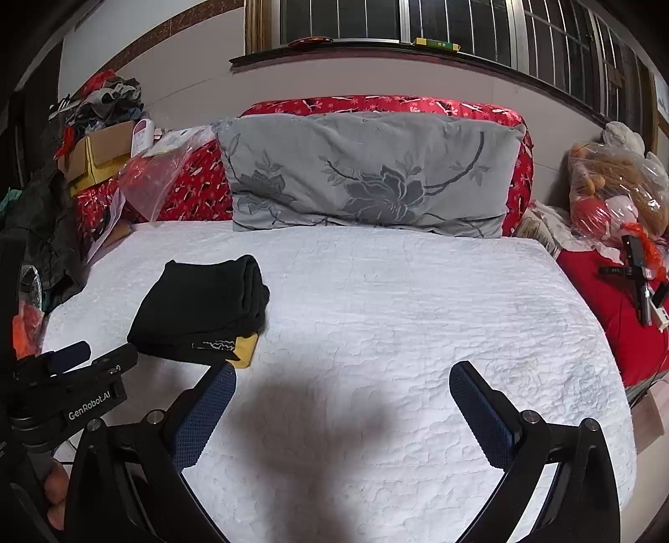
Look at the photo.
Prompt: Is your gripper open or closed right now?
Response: It is open.

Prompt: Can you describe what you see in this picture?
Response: A gripper is held over a bed with a white quilted cover, where a folded black cloth lies in front of a grey floral pillow, with bags and clothes piled at the sides.

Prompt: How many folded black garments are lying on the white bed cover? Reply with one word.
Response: One

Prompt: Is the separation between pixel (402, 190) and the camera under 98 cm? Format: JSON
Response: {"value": true}

